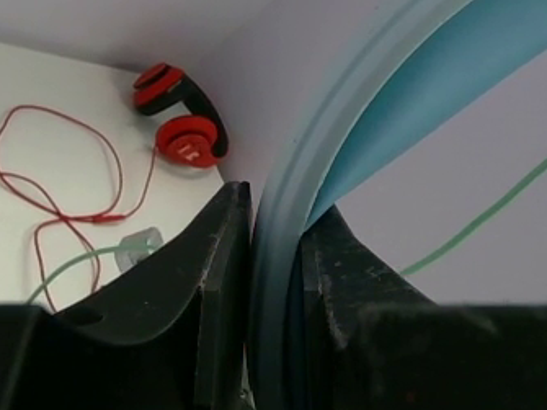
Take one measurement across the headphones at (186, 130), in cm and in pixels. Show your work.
Physical size ≈ 16.4 cm
Endpoints: (153, 66), (206, 167)
Apparent size = √((206 − 153)² + (167 − 66)²) = 114 px
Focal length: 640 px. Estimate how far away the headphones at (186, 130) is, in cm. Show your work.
Depth = focal length × physical size / apparent size = 640 × 16.4 / 114 = 92.1 cm
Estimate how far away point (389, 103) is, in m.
0.119
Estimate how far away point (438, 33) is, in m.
0.118
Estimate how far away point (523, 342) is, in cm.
3.3
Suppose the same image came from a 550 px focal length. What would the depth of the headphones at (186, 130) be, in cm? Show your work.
Depth = focal length × physical size / apparent size = 550 × 16.4 / 114 = 79.1 cm
